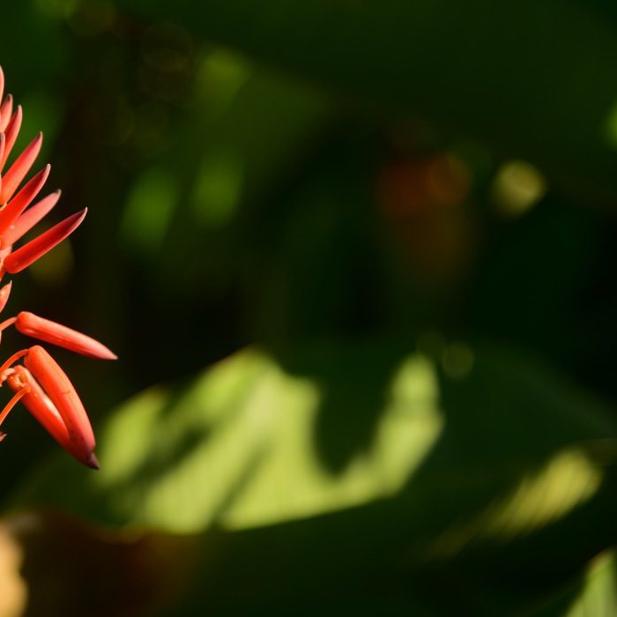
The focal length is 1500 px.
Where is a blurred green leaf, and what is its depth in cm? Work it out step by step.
Pixel: (339, 442)
Endpoints: (35, 484), (614, 420)
Size in the image = sqrt((614 - 35)^2 + (484 - 420)^2) = 583 px
Real size ≈ 28.3 cm
Distance from the camera = focal length * real size / size in the image = 1500 * 28.3 / 583 = 72.8 cm
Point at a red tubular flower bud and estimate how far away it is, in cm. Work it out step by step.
Pixel: (64, 404)
Endpoints: (34, 346), (98, 468)
Size in the image = sqrt((98 - 34)^2 + (468 - 346)^2) = 138 px
Real size ≈ 3.3 cm
Distance from the camera = focal length * real size / size in the image = 1500 * 3.3 / 138 = 35.9 cm
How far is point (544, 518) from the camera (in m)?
0.655
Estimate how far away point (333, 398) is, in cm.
74.6
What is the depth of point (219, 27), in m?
0.775
